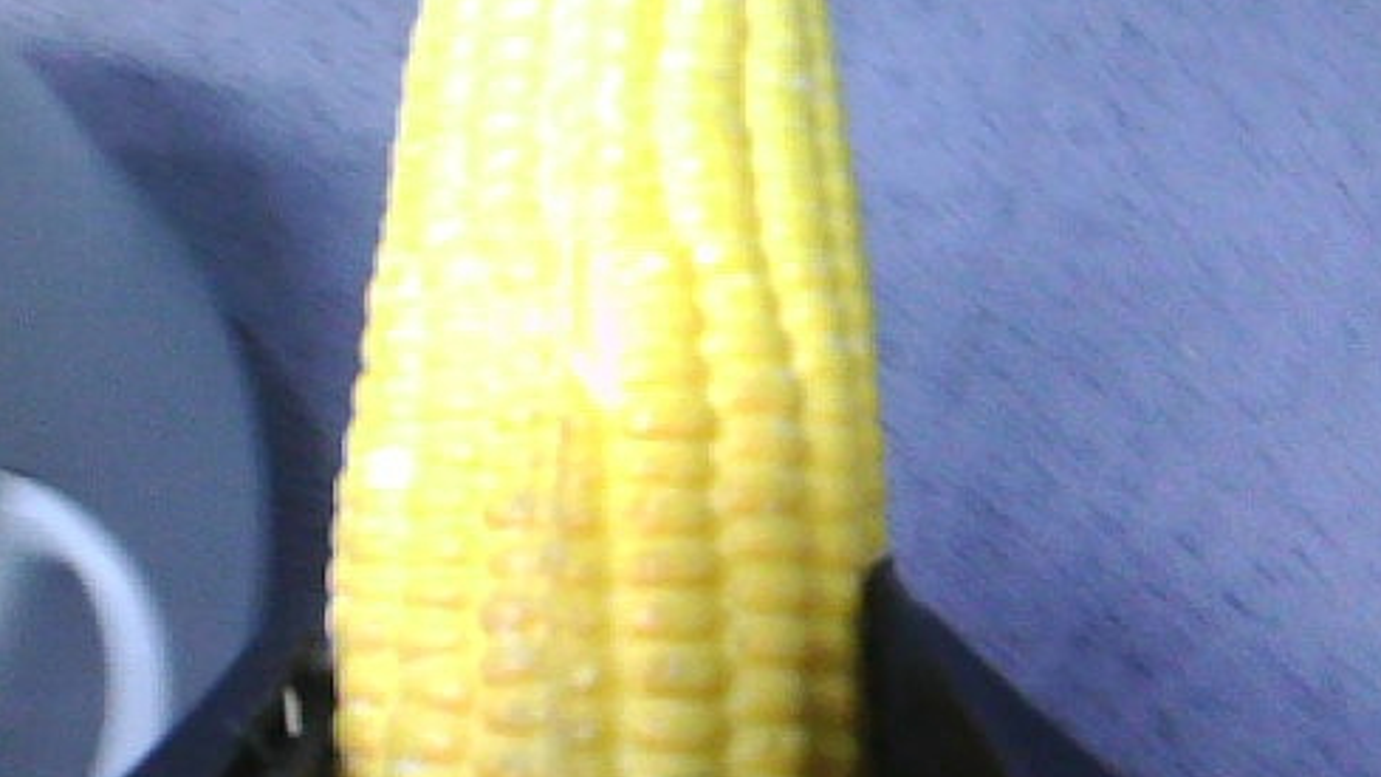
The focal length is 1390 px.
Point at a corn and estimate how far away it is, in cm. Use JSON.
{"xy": [608, 524], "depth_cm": 9.0}
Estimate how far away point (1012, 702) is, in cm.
8.7
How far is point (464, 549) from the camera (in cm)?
9.0
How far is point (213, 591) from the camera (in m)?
0.24
